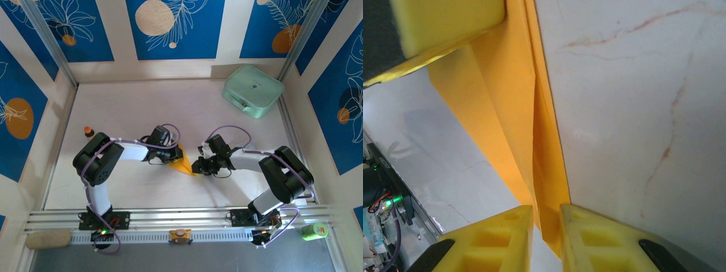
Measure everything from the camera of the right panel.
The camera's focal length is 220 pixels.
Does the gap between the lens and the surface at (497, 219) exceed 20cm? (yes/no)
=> no
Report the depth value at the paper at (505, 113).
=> about 10.4cm
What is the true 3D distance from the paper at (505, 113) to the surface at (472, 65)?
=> about 3.3cm
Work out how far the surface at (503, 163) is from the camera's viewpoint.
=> about 11.9cm
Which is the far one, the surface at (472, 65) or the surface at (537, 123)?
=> the surface at (472, 65)
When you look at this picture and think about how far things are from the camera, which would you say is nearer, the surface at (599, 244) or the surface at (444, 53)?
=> the surface at (599, 244)
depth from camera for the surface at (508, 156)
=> about 11.4cm
